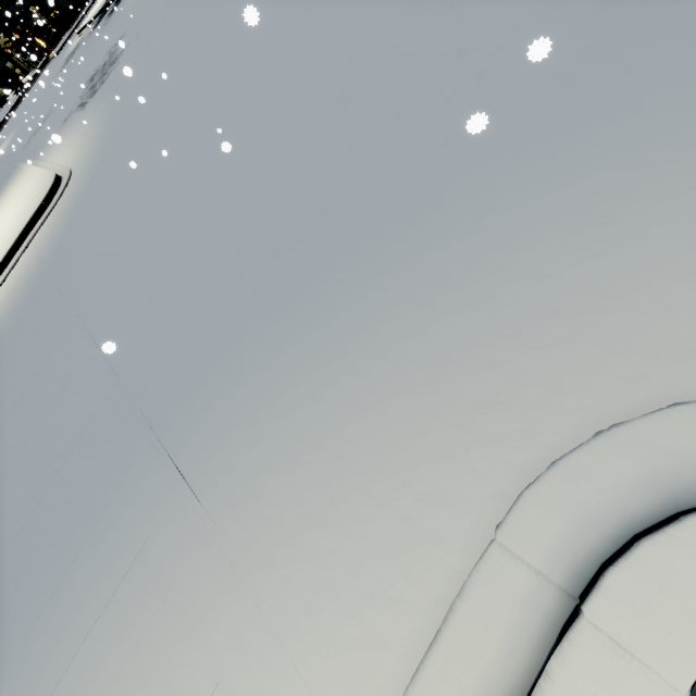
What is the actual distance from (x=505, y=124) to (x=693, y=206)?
4.88 feet

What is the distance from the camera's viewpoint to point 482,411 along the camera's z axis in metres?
2.10

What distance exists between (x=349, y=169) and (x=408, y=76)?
1196 millimetres

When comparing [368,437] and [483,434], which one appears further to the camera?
[368,437]

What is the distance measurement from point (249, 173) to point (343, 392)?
3.72 meters

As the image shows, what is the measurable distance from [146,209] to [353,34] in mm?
4527

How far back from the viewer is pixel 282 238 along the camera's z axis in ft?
12.6

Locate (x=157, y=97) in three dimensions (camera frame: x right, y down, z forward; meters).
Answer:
(-5.06, -6.65, 9.23)

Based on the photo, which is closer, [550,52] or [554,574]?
[554,574]

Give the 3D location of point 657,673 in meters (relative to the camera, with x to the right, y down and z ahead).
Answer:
(1.07, 1.13, 1.20)

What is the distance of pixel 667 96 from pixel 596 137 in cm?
41

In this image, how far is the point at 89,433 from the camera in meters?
4.46

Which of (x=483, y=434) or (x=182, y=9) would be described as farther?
(x=182, y=9)

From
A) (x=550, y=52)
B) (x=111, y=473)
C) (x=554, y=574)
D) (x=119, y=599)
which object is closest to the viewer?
(x=554, y=574)

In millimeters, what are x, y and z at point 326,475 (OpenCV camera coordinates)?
(-151, 909, 2477)

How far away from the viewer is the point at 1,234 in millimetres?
12781

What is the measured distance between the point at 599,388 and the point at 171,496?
3.49 m

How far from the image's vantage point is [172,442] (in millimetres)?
3537

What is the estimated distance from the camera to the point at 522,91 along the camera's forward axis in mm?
2828

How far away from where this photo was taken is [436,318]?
249 centimetres

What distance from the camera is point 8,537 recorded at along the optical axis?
15.1 feet

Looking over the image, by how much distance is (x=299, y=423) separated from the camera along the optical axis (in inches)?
109

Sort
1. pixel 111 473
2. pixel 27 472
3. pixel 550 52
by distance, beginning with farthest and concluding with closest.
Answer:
pixel 27 472 > pixel 111 473 > pixel 550 52
